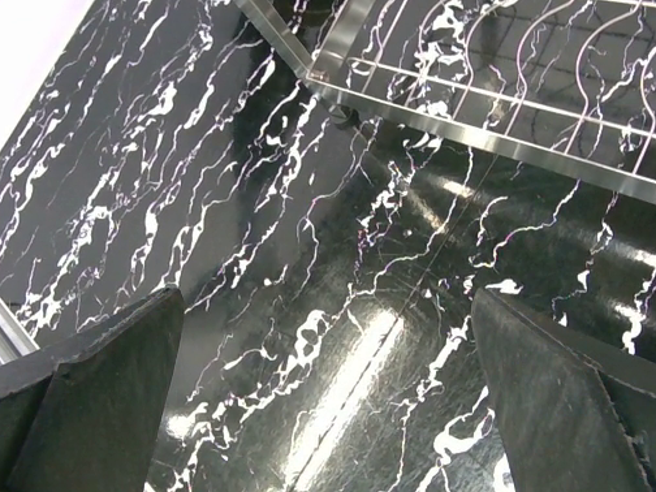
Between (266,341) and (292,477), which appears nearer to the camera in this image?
(292,477)

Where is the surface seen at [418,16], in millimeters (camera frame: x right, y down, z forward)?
(78, -199, 434)

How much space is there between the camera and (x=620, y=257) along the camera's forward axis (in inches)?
12.52

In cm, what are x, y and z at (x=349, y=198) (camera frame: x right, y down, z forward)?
(1.8, -3.9, 41.6)

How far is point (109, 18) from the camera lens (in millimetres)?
642

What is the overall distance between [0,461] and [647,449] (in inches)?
3.44

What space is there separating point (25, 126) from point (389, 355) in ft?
1.899

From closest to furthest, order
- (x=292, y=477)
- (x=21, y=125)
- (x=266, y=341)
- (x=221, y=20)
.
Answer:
(x=292, y=477) < (x=266, y=341) < (x=221, y=20) < (x=21, y=125)

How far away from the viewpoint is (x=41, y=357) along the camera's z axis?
0.095 meters

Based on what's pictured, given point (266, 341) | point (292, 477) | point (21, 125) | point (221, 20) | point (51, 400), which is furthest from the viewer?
point (21, 125)

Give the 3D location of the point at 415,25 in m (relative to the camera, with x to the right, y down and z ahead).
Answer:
(0.076, -0.190, 0.433)

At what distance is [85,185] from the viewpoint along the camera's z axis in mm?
571

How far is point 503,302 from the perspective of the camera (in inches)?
4.97

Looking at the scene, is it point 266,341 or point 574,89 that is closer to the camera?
point 574,89

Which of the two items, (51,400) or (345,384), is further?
(345,384)

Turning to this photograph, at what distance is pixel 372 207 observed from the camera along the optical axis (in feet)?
1.327

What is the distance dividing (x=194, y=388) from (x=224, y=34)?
0.361m

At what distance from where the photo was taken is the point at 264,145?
471mm

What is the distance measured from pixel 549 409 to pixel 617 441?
23mm

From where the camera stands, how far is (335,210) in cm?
41.9

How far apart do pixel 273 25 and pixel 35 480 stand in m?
0.304

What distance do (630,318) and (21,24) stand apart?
2.634ft

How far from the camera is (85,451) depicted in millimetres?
93
